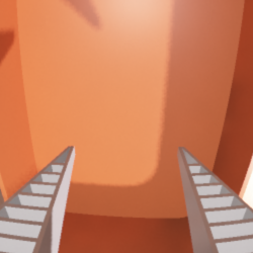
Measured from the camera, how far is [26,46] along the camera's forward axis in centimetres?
22.0

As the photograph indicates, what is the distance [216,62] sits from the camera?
0.221 metres

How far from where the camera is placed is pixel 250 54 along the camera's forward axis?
7.39 inches

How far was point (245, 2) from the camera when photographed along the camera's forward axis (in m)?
0.191

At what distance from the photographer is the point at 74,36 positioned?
215mm

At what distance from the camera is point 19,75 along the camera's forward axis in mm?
228

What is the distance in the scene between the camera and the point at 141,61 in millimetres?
223

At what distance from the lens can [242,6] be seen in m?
0.195
